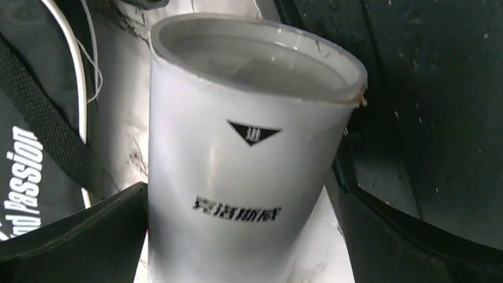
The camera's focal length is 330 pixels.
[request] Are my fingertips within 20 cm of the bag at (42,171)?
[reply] yes
